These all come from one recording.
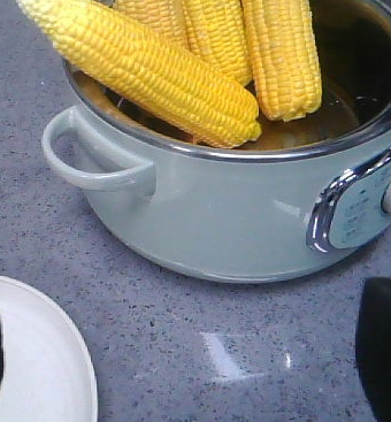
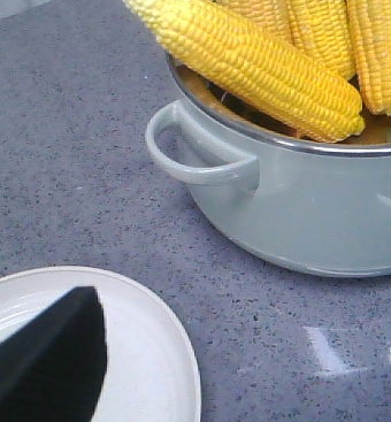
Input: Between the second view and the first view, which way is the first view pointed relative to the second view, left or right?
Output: right
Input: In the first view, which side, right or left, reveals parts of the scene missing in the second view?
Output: right
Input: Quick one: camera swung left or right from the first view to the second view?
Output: left
